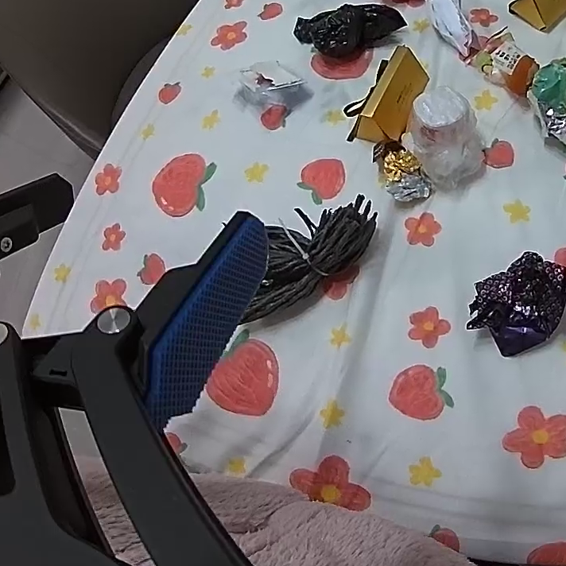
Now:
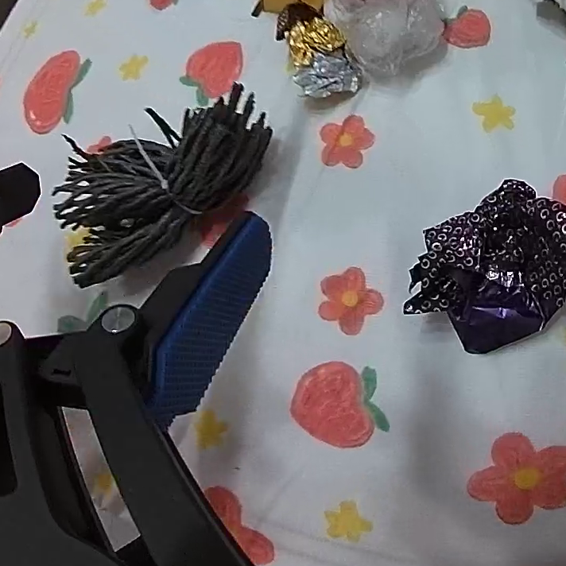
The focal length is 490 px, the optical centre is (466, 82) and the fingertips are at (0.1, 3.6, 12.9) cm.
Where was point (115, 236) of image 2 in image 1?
[267, 291]
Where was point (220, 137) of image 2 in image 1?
[354, 228]
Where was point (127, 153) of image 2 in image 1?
[273, 235]
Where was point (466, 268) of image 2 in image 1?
[503, 302]
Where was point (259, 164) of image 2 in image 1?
[368, 243]
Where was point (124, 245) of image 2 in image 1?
[275, 296]
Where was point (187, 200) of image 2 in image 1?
[322, 267]
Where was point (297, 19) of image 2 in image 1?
[389, 151]
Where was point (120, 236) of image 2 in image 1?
[271, 290]
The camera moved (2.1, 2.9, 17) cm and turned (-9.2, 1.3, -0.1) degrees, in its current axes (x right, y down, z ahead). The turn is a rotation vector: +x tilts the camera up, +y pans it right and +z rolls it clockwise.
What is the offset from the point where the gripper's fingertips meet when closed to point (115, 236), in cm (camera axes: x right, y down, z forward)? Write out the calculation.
In image 1: (267, 291)
Lens distortion: too large to triangulate
Depth by eye ≈ 22.1 cm
Right of the camera ≈ -20.5 cm
Down from the camera ≈ 9.0 cm
From the fingertips = (right, down, depth) − fingertips = (-20.5, 9.0, 22.1) − (0.1, 3.6, 12.9) = (-20.6, 5.4, 9.2) cm
If I closed now, would that point be between the fingertips? no
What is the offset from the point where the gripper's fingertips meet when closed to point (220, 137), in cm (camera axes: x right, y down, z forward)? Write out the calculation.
In image 1: (354, 228)
Lens distortion: too large to triangulate
Depth by eye ≈ 22.9 cm
Right of the camera ≈ -12.7 cm
Down from the camera ≈ 2.9 cm
From the fingertips = (right, down, depth) − fingertips = (-12.7, 2.9, 22.9) − (0.1, 3.6, 12.9) = (-12.8, -0.7, 10.0) cm
If I closed now, would that point be between the fingertips? no
